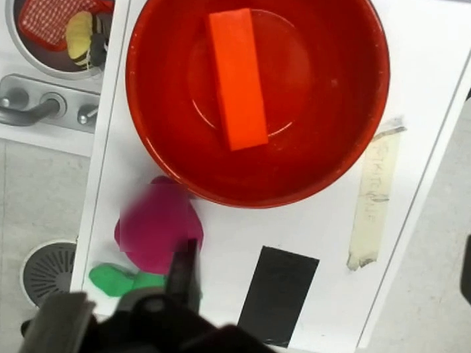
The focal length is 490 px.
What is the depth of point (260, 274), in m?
0.392
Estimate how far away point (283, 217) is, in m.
0.378
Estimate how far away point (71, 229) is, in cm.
125.8
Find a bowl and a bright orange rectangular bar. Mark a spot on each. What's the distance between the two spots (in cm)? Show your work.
Bowl: pixel (321, 47), depth ≈ 32.5 cm
Bright orange rectangular bar: pixel (239, 99), depth ≈ 32.7 cm
Offset in the image plane ≈ 6.5 cm
Depth offset = 32.7 − 32.5 = 0.2 cm
Distance = √(offset in the image plane² + depth offset²) = √(6.5² + 0.2²) = 6.5 cm
